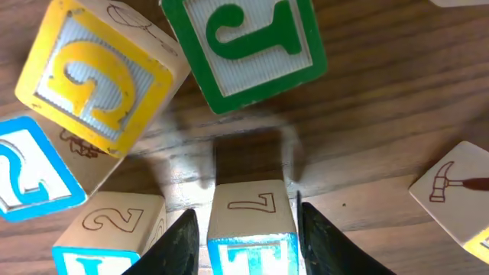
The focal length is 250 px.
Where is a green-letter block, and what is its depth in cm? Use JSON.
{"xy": [250, 39], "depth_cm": 5.2}
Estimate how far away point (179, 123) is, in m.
0.09
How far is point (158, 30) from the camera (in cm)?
7.7
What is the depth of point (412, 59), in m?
0.08
